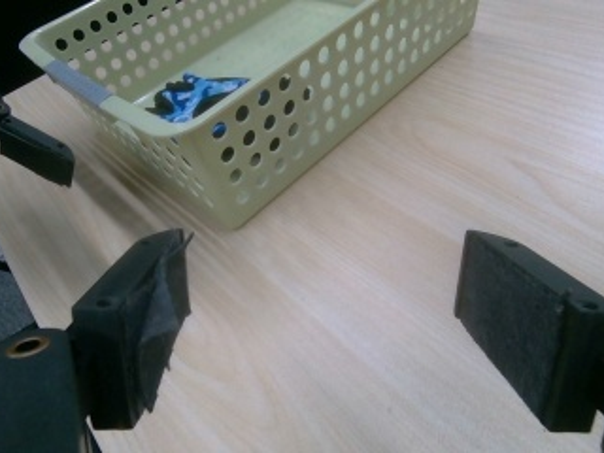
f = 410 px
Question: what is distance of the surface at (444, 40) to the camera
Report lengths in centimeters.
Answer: 31.1 centimeters

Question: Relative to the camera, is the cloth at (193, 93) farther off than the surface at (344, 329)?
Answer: Yes

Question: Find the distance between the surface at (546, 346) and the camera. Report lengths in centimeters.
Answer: 7.4 centimeters

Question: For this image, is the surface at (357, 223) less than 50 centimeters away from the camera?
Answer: Yes

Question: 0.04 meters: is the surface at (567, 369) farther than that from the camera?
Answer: Yes

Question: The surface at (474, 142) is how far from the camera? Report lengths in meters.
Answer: 0.258 meters

